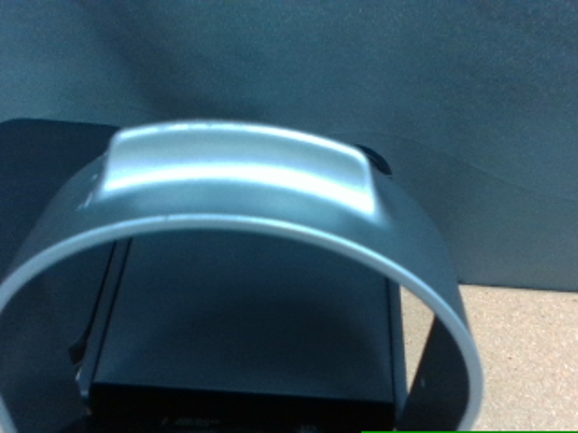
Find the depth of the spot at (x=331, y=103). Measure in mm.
395 millimetres

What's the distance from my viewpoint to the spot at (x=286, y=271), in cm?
22.9 centimetres

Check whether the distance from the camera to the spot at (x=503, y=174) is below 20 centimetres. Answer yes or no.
no

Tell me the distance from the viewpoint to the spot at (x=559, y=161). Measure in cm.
38.6 centimetres

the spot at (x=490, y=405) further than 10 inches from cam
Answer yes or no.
yes

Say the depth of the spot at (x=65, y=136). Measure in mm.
266 millimetres

